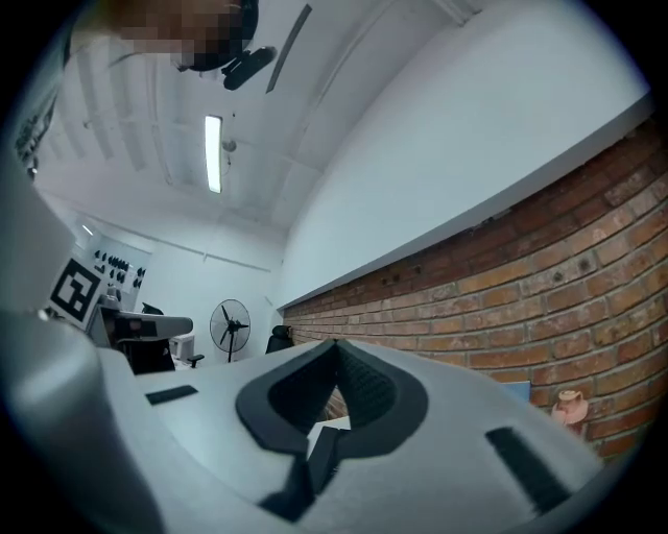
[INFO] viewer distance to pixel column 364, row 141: 1.068 metres
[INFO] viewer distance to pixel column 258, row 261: 2.827 metres
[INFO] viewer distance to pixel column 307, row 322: 1.527 metres
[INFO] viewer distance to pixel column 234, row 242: 2.713 metres
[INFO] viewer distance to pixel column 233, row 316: 2.066 metres
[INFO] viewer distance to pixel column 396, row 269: 0.722 metres
